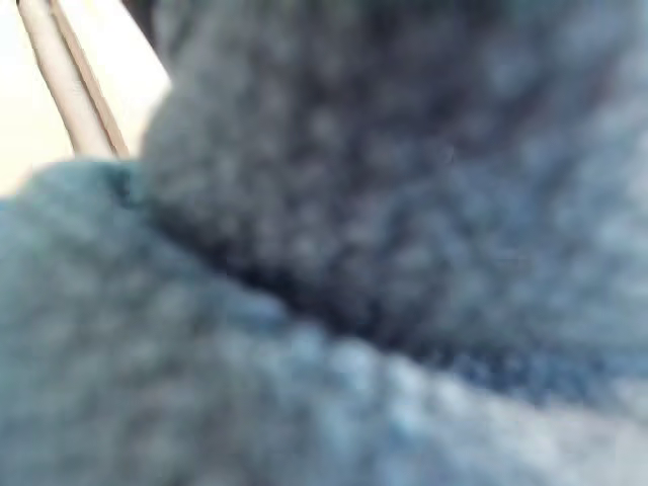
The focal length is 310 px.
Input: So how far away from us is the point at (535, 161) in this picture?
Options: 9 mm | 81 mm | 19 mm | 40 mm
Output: 40 mm
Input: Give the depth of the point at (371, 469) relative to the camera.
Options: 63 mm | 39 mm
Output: 39 mm
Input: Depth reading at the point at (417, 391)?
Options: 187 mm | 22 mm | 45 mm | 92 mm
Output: 45 mm
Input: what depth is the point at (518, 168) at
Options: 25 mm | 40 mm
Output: 40 mm
